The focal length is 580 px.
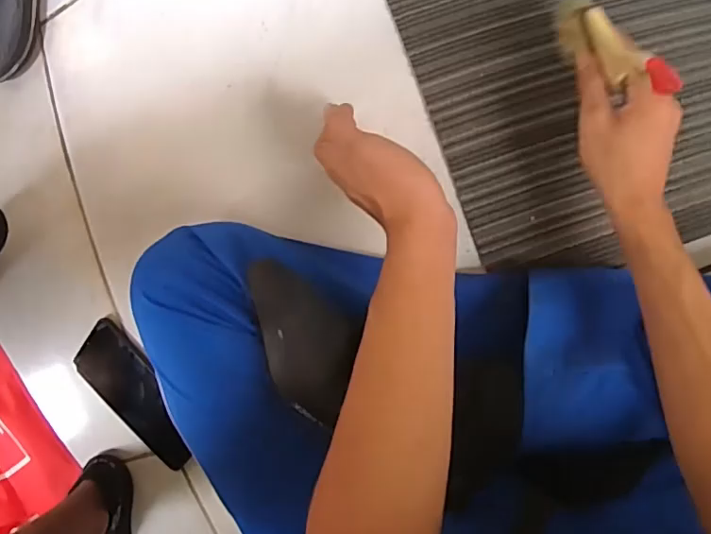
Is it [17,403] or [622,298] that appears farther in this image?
[17,403]

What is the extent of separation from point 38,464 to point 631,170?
2.295ft

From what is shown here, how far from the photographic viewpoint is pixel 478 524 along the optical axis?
0.404 meters

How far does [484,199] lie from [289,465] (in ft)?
0.891

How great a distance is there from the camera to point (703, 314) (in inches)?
13.38

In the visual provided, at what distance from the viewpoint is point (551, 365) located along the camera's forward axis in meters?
0.401

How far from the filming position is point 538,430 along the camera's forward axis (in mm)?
400

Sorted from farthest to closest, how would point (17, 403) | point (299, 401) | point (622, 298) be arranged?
point (17, 403) → point (622, 298) → point (299, 401)

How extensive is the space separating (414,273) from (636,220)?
162 mm

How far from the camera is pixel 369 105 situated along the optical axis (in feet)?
1.640

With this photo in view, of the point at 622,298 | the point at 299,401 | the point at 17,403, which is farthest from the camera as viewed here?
the point at 17,403

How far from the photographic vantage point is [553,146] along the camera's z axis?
47.3 centimetres

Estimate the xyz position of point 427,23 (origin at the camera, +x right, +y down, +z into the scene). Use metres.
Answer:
(0.060, -0.218, 0.483)

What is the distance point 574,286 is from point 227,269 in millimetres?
274

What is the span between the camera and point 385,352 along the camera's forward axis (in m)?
0.342

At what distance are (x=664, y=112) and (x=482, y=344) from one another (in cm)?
22.9

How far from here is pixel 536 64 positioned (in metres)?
0.468

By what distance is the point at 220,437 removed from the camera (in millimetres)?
424

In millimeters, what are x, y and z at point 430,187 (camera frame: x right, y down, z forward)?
(47, -50, 364)

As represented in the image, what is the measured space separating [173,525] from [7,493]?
10.08 inches

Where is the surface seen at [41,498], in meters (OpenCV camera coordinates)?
(-0.406, 0.282, 0.613)
